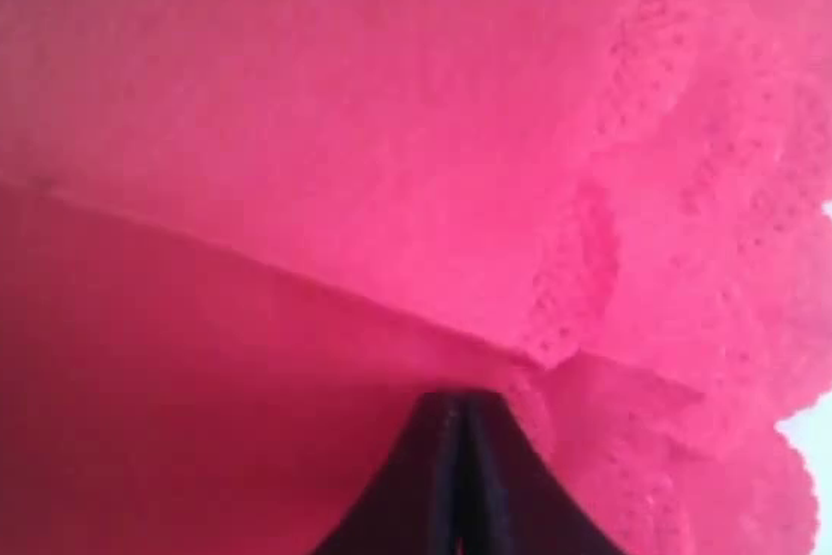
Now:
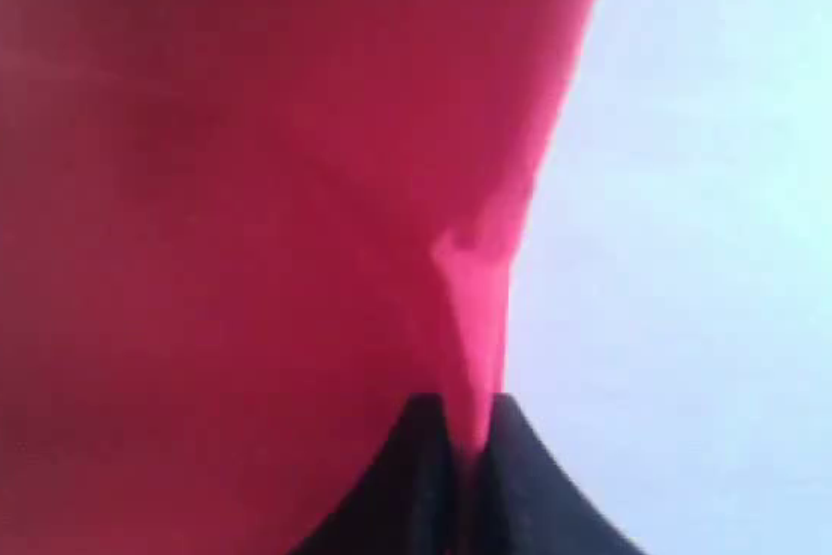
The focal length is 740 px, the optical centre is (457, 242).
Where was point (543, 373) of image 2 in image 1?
out of view
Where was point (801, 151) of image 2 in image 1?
out of view
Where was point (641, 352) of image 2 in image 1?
out of view
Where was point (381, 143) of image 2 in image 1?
out of view
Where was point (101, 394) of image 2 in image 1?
out of view
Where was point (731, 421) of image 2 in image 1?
out of view
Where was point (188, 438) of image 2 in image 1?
out of view
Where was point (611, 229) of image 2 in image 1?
out of view
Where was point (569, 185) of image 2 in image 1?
out of view
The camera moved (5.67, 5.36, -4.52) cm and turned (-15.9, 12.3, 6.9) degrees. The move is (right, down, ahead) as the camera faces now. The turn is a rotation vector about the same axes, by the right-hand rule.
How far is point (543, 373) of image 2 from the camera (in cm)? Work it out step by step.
In image 1: out of view, so can't triangulate
Depth by eye ≈ 20.5 cm
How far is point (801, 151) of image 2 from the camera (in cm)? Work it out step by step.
In image 1: out of view, so can't triangulate
Depth by eye ≈ 20.3 cm
